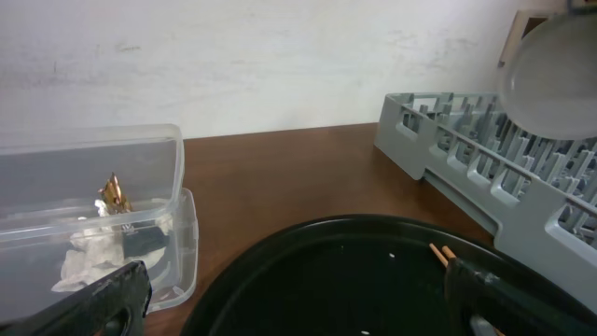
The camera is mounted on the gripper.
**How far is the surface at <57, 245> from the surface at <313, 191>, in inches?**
12.5 in

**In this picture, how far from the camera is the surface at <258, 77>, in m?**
0.600 m

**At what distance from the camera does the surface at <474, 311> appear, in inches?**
3.2 in

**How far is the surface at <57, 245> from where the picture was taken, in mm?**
215 mm

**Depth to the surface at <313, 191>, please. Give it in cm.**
46.4 cm

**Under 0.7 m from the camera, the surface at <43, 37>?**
Yep

